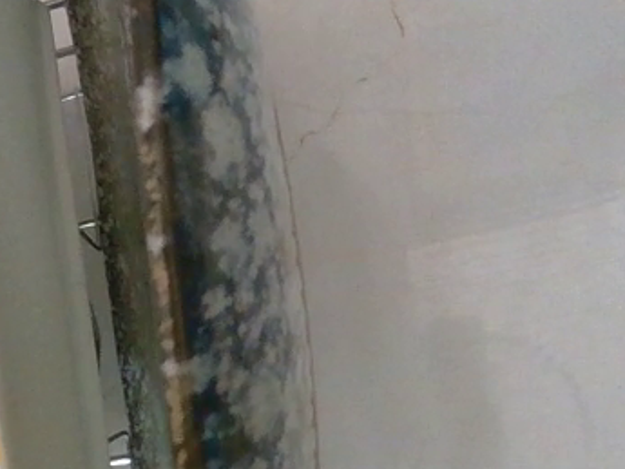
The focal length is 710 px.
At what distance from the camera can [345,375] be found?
31.2cm

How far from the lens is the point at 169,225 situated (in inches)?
2.39

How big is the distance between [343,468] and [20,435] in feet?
0.775

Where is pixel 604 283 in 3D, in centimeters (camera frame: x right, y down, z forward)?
(11.7, 2.1, 30.1)

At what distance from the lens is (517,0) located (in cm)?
32.5

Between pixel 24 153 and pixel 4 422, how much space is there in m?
0.038

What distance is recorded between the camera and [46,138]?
103 mm

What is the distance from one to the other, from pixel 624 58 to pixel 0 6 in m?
0.275

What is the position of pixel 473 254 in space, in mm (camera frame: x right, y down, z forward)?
(67, 9, 311)

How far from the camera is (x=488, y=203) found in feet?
1.028

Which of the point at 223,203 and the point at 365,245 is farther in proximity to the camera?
the point at 365,245

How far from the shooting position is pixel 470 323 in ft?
1.007

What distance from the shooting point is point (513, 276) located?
1.007 feet

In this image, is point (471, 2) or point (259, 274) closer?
point (259, 274)

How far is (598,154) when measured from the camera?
0.309 meters

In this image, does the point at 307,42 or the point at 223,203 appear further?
the point at 307,42

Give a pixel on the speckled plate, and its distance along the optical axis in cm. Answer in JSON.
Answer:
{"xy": [211, 326], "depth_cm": 6.3}

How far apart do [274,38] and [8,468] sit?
283 mm
